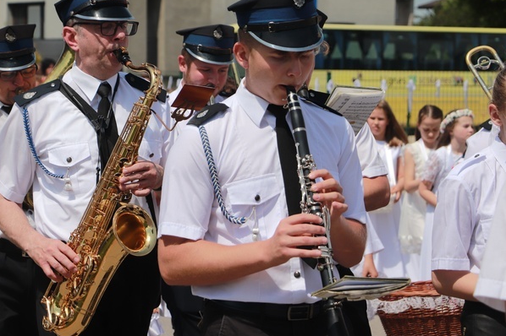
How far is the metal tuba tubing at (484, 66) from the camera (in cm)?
539.1
